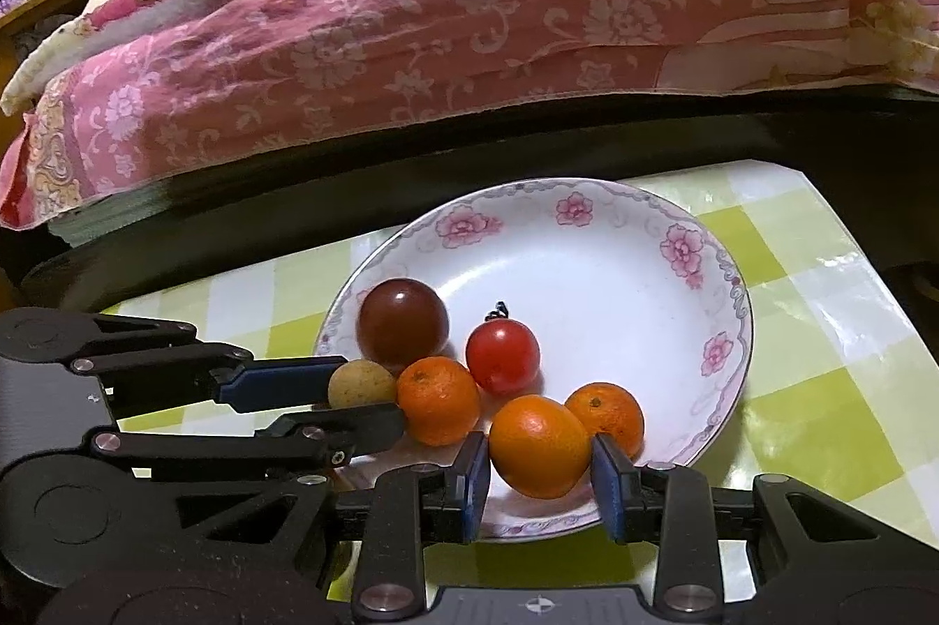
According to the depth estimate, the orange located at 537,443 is 13.8 centimetres from the camera.
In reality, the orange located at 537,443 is 3.0 centimetres wide.
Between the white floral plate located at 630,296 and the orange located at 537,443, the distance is 11.7 centimetres.
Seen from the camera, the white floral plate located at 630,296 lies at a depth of 23.7 centimetres.
